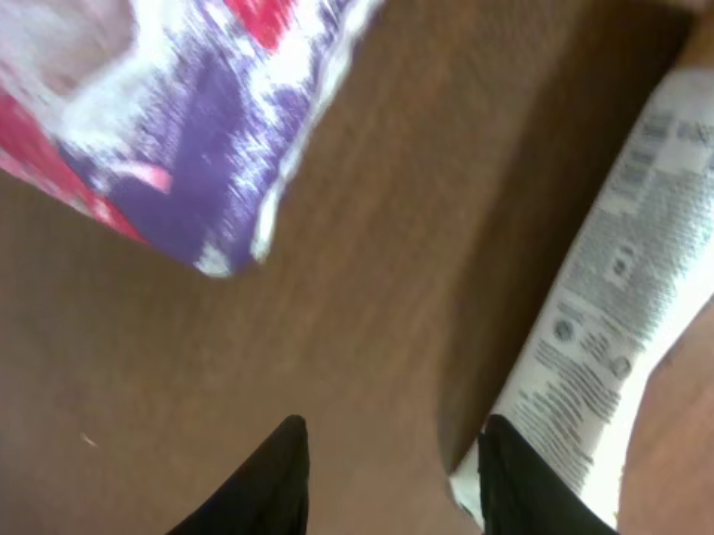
Judging by eye, the spot at (43,217) is 23cm from the camera.
Checking the spot at (597,287) against the spot at (36,248), the farther from the camera turns out to be the spot at (36,248).
Between the spot at (36,248) and the spot at (597,287), the distance is 24cm.
In this image, the depth of the spot at (531,185) is roughly 18cm.
Taking depth into account, the spot at (531,185) and the spot at (704,425) are 12cm apart.
Of the spot at (644,171) and the spot at (191,363), the one with the larger depth is the spot at (191,363).
